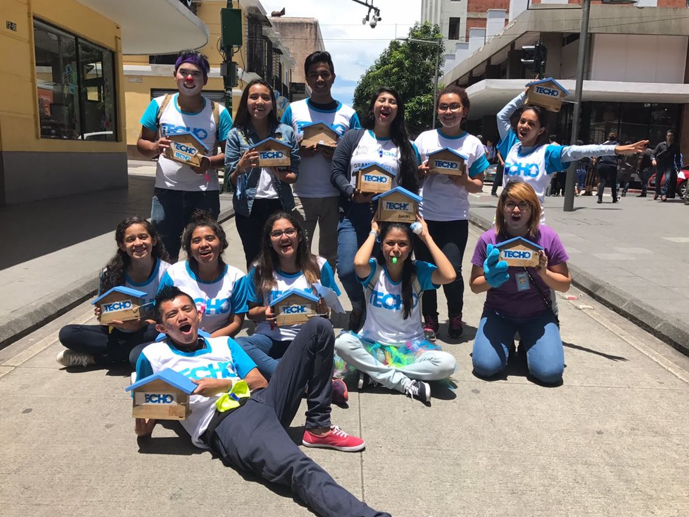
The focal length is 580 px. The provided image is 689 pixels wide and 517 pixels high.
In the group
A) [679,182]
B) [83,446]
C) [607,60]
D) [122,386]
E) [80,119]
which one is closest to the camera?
[83,446]

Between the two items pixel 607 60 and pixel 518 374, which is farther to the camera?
pixel 607 60

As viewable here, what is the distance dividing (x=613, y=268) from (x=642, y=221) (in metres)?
5.50

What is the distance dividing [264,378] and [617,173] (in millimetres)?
15971

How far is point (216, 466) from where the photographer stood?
284cm

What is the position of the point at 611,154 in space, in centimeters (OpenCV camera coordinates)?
(200, -78, 434)

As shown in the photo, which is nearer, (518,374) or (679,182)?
(518,374)

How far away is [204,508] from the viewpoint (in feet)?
8.17

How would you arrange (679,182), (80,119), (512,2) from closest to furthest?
(80,119), (679,182), (512,2)

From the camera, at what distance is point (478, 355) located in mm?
4032

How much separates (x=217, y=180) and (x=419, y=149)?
1635mm

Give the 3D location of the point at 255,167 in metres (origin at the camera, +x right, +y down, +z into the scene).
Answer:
(-0.68, -0.70, 4.46)

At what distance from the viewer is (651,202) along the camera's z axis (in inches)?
649

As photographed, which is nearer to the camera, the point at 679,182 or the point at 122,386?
the point at 122,386

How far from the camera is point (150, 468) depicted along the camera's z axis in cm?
280

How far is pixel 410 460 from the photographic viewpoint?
2934 millimetres

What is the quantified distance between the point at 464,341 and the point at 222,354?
2415 millimetres

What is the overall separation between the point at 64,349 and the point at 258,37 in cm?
2882

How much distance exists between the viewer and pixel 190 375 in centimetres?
297

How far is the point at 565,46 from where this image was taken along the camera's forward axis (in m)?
23.8

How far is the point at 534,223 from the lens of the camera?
13.3 feet

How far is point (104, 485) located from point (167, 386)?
516 mm

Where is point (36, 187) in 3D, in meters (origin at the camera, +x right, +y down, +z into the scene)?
(-5.97, -1.37, 11.14)
